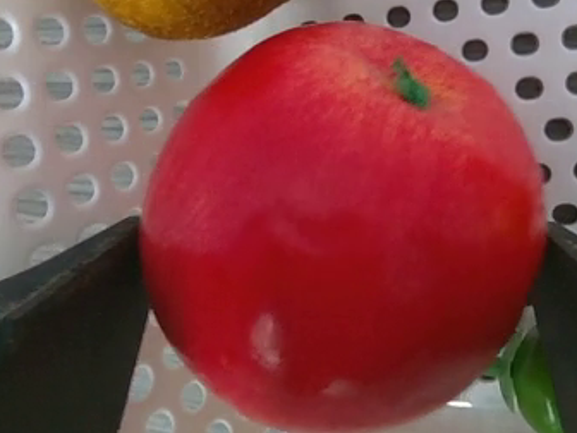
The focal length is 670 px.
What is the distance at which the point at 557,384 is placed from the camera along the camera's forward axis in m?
0.127

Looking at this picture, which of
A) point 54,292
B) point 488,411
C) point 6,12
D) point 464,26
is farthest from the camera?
point 488,411

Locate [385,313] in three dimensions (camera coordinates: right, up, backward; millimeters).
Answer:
(15, -15, -106)

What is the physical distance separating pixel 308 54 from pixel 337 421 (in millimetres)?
62

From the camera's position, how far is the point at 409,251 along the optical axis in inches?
4.10

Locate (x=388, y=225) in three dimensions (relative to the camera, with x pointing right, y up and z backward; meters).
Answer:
(0.016, -0.001, -0.104)

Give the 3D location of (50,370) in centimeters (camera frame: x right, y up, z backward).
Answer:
(-3.4, -2.2, -10.4)

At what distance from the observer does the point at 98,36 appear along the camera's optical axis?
153 mm

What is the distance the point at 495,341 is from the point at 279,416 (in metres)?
0.039

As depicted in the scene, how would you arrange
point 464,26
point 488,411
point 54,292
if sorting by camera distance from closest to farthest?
point 54,292
point 464,26
point 488,411

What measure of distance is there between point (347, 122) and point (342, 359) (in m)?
0.037

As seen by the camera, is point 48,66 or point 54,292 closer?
point 54,292

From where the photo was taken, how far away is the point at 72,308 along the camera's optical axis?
111mm

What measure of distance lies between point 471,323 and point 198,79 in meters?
0.103

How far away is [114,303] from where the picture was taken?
0.129m

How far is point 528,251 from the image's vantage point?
0.380 ft

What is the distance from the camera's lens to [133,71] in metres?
0.163

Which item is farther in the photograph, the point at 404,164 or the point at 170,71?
the point at 170,71

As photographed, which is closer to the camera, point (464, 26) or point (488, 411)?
point (464, 26)

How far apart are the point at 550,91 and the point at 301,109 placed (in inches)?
3.01

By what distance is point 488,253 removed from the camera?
109mm

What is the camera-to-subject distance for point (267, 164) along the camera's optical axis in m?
0.107

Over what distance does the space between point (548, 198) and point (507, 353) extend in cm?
3.8
